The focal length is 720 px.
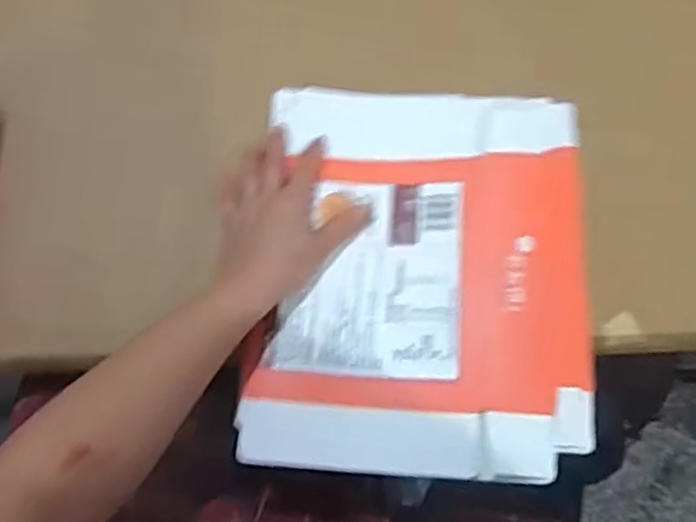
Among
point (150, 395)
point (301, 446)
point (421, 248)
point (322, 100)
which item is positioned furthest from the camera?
point (322, 100)

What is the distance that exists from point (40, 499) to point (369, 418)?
0.731 ft

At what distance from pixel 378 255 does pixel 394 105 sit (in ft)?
0.469

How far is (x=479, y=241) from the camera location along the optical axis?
1.799 ft

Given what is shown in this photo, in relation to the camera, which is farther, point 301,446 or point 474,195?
point 474,195

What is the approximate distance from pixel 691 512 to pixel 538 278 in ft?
2.831

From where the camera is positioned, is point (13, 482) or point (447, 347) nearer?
point (13, 482)

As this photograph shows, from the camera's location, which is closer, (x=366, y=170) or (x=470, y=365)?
(x=470, y=365)

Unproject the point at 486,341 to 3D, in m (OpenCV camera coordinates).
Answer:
(0.100, 0.058, 0.524)

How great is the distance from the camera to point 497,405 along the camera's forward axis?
19.97 inches

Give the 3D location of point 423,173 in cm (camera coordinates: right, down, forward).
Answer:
(6.1, -7.1, 58.4)

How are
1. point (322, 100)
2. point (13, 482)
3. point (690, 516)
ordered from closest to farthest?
point (13, 482) < point (322, 100) < point (690, 516)

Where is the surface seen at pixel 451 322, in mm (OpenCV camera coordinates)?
(77, 45, 537)

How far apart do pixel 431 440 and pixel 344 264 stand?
149mm

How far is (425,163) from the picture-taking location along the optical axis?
0.586 meters

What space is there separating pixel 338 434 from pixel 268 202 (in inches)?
7.33

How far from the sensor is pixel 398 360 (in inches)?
20.89

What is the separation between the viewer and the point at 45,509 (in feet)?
1.261

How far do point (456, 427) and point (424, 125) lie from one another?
25.0 centimetres

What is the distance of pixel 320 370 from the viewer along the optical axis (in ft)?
1.743

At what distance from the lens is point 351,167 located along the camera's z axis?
585 millimetres

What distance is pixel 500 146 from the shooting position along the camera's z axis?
58.3 cm

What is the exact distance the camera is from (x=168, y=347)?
0.464m
